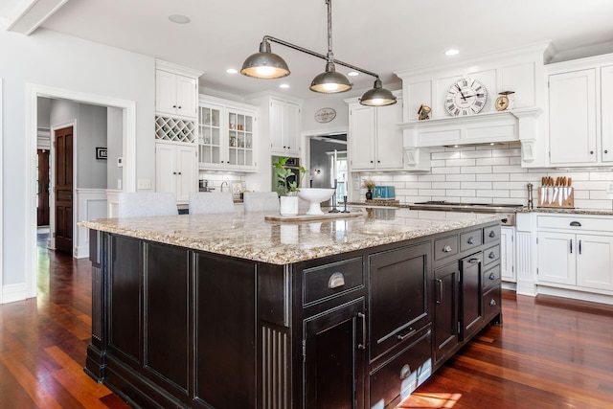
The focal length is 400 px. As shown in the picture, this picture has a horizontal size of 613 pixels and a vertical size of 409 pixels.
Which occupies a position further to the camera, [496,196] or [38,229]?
[38,229]

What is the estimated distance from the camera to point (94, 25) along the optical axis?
3.71m

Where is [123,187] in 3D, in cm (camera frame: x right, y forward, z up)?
(-212, 461, 20)

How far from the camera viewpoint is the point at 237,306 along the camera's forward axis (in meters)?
1.45

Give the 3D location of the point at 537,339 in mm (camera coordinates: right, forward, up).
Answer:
(1612, 2781, -941)

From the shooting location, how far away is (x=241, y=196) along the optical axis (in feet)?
20.0

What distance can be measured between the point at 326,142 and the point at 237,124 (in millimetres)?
4752

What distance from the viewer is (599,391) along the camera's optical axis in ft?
6.80

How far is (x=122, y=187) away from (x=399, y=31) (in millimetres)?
3494

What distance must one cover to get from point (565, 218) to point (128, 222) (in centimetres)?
380

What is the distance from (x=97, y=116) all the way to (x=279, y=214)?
4.63m

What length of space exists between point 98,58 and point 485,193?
4.61 m

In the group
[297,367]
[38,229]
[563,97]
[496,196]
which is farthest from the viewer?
[38,229]

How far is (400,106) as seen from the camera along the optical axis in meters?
5.18

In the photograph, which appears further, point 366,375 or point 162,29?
point 162,29

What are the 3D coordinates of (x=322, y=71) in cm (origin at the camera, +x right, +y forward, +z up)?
(20, 508, 169)

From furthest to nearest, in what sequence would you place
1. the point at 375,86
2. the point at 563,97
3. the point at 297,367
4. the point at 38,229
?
the point at 38,229, the point at 563,97, the point at 375,86, the point at 297,367

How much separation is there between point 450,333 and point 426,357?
338mm

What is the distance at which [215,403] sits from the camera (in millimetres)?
1557

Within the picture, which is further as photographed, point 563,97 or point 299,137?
point 299,137

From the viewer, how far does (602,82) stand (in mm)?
3846

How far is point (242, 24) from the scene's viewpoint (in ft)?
12.1

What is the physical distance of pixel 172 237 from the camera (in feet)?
5.22
